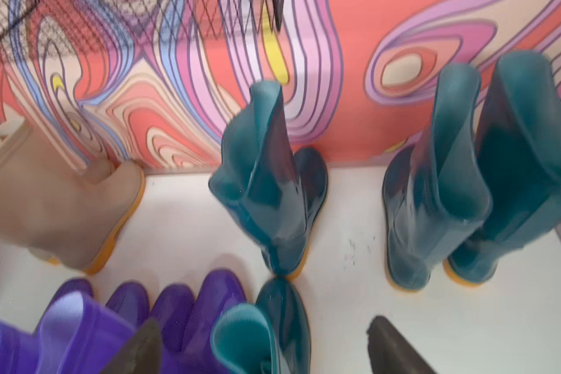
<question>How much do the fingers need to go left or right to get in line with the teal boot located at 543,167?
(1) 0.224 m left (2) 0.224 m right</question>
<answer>2</answer>
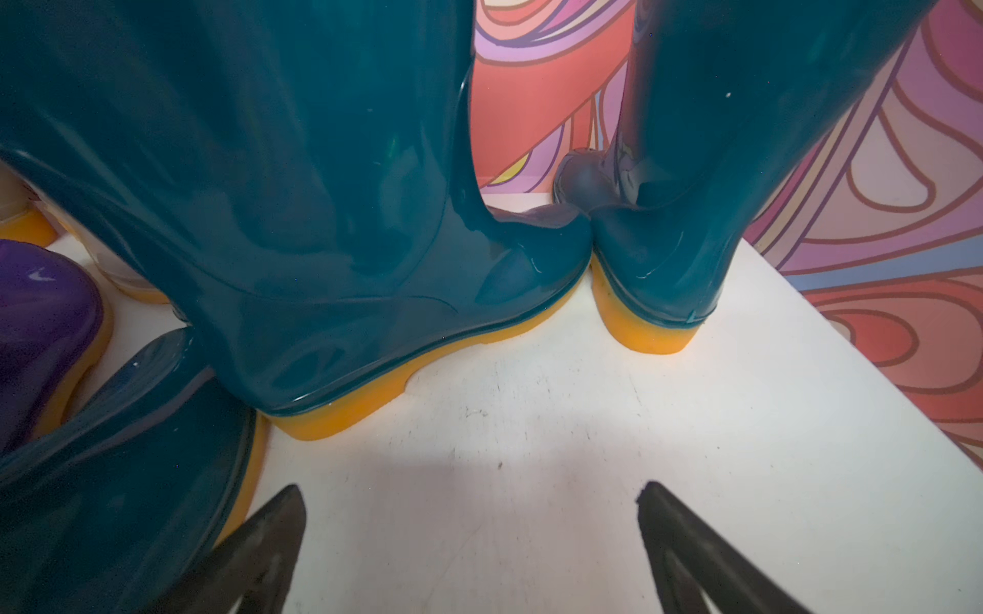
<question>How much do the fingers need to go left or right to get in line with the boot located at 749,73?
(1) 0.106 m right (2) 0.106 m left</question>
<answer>1</answer>
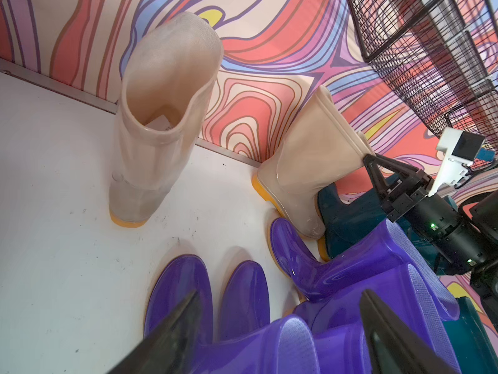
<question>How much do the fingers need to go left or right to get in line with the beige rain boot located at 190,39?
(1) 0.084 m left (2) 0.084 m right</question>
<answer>1</answer>
